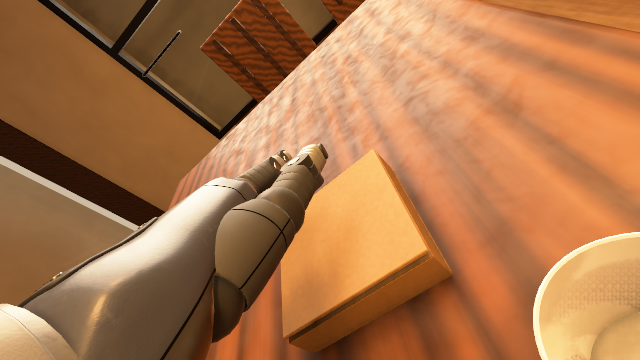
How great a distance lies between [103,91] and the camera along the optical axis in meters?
2.76

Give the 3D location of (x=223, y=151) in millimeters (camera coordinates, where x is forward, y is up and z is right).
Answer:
(901, 83, -282)

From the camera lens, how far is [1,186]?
340.7cm

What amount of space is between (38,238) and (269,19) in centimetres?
369.4

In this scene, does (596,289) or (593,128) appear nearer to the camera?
(596,289)

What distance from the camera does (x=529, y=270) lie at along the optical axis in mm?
201

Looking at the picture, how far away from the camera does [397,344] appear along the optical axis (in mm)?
231

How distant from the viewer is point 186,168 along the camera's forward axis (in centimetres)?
331.9

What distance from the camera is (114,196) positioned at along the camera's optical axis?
3382 mm

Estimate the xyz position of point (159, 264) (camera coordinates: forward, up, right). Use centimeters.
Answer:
(7.8, -2.1, -4.1)

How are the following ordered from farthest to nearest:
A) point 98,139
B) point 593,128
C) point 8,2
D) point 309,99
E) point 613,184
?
point 98,139 > point 8,2 > point 309,99 > point 593,128 > point 613,184

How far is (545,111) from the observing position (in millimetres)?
261

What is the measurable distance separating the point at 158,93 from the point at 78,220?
2.23 metres

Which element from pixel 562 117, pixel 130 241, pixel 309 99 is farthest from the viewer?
pixel 309 99

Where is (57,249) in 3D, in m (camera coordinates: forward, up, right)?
(3.452, -0.779, -2.941)

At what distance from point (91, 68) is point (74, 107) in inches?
17.27

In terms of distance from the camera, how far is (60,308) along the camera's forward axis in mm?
64

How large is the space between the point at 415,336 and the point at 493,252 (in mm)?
83

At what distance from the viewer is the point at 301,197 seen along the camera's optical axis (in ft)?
0.44

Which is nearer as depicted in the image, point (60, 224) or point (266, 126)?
point (266, 126)

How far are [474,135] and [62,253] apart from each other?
448.0cm

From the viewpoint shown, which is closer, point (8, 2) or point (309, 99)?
point (309, 99)

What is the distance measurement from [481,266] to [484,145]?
11.7 centimetres
